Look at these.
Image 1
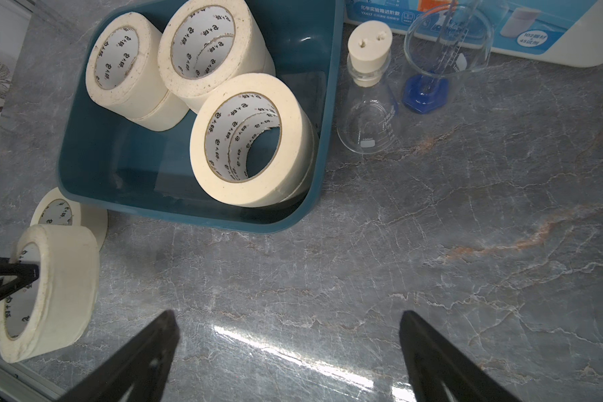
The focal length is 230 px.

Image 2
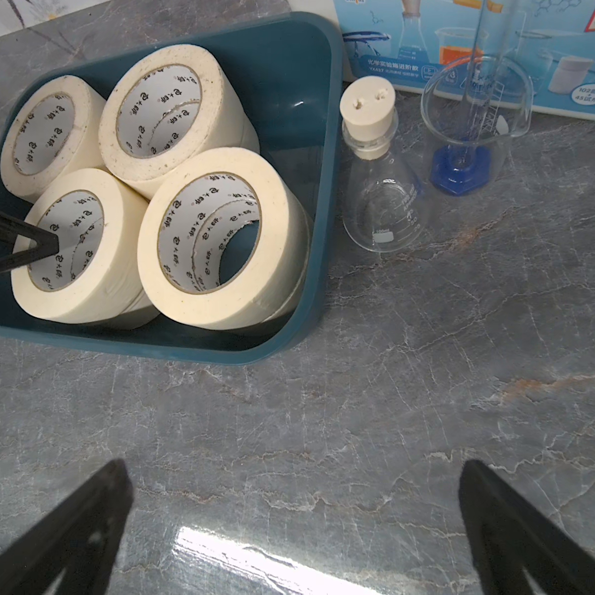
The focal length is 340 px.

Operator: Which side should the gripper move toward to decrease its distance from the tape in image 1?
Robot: left
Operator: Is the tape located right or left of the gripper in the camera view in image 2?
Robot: left
